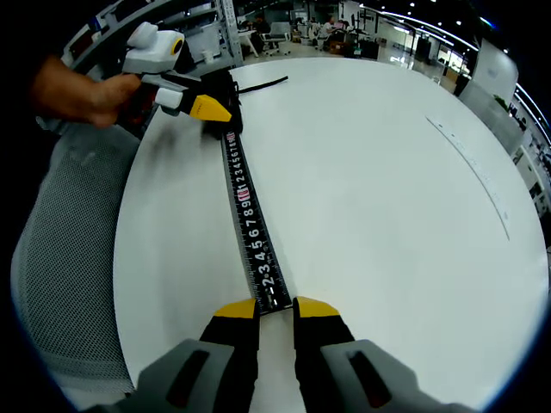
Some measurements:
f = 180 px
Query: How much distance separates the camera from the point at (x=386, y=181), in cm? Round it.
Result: 18
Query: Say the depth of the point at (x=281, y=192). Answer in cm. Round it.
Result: 18
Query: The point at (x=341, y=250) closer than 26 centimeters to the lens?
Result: Yes
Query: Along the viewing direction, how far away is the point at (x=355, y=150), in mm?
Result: 203
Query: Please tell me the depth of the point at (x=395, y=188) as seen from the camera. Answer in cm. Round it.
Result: 17
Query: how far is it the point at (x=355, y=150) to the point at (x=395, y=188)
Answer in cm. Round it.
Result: 7
